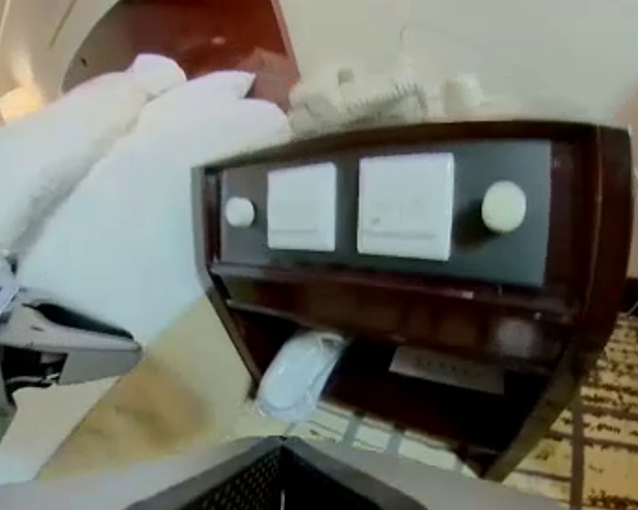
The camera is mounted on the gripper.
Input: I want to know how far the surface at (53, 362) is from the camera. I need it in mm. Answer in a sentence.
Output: Its depth is about 118 mm.
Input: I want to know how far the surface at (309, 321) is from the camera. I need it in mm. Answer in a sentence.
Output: Its depth is about 360 mm.
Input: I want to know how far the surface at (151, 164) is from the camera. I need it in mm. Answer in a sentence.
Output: Its depth is about 374 mm.
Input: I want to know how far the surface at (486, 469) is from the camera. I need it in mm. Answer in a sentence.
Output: Its depth is about 350 mm.
